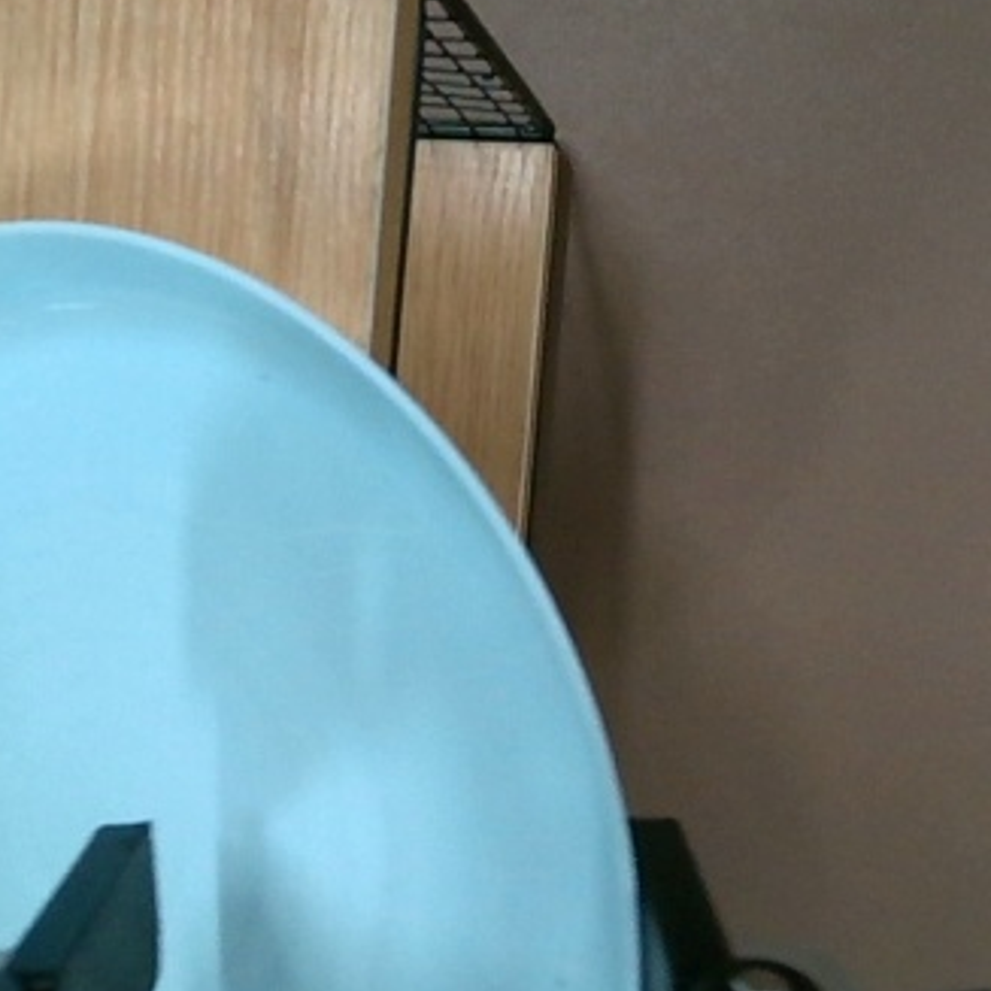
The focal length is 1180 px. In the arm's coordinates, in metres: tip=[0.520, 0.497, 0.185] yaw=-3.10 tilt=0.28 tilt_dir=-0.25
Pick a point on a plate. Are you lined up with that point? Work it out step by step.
Plate: pixel (56, 540)
Where the gripper would land: (388, 868)
Gap right in the image ≈ -0.054 m
Gap up in the image ≈ 0.045 m
Image right, in the arm's axes = (cos(yaw), sin(yaw)) = (cos(-3.10), sin(-3.10)) = (-0.999, -0.042)
Image up, in the arm's axes = (-sin(yaw), cos(yaw)) = (0.042, -0.999)
Move = gap right × image right + gap up × image up = -0.054 × (-0.999, -0.042) + 0.045 × (0.042, -0.999) = (0.056, -0.043) m
Target = tip + move = (0.520, 0.497) + (0.056, -0.043) = (0.576, 0.454) m
Distance to move = √(0.056² + (-0.043)²) = 0.071 m
Lined up (within 0.02 m)? 0.071 ≥ 0.02, so no
